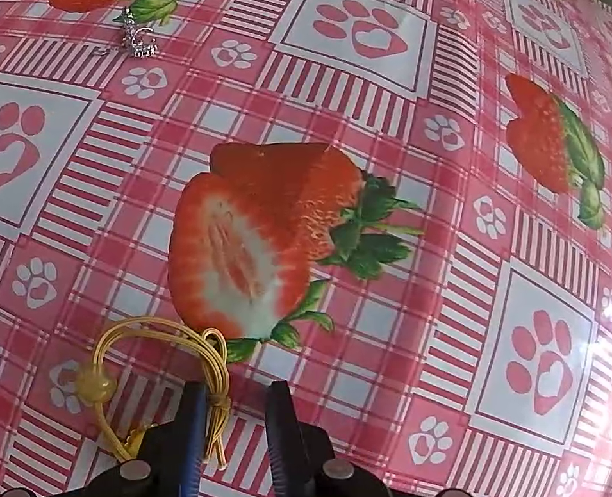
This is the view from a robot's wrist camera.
How much extra depth does the spot at column 325, row 84 have over the spot at column 68, row 416? -> 2.1 in
Checking: how far is the spot at column 457, row 38 from my camera right now? -> 7.5 in
From the camera's point of view, is the spot at column 546, row 431 or the spot at column 48, row 317 farther away? -> The spot at column 546, row 431
Tell me how far into the scene the spot at column 389, row 88 sits, measured from the camera. -> 6.6 in
Tell me the distance from the viewpoint to the spot at column 387, row 50. -> 6.9 in
Taking depth into account, what's the distance between the spot at column 48, row 317 and the spot at column 387, row 50? -> 7.4 in
